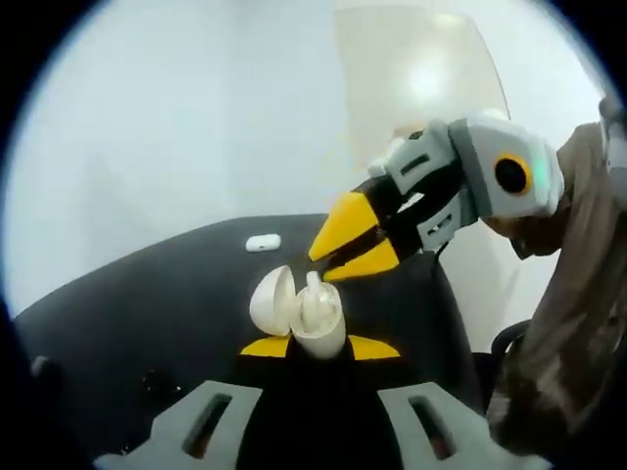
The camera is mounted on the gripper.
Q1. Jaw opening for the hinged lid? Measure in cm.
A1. 2.2 cm.

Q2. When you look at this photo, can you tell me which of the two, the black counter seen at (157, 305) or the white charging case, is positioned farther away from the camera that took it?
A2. The black counter.

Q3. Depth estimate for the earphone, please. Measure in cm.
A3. 10.9 cm.

